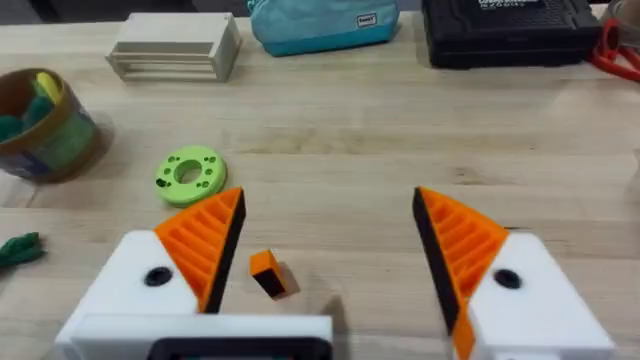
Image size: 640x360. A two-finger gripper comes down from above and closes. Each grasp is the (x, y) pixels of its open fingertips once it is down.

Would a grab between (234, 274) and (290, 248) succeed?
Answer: Yes

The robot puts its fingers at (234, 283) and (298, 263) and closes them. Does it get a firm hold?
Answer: Yes

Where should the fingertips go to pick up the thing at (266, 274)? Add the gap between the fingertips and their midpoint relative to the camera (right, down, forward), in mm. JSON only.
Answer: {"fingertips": [[244, 277], [285, 262]], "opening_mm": 43, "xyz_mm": [-58, 94, 361]}

